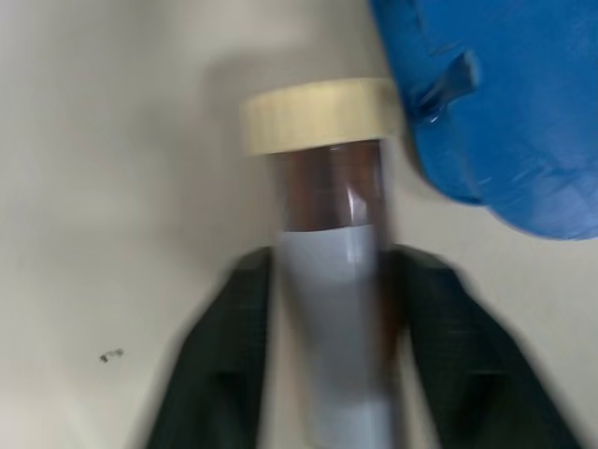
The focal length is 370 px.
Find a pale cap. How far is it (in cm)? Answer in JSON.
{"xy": [318, 114], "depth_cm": 7.6}
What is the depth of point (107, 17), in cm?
10.0
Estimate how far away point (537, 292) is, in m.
0.096
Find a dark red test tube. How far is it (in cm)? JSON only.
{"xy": [332, 253], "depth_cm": 8.4}
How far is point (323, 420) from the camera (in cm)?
9.4
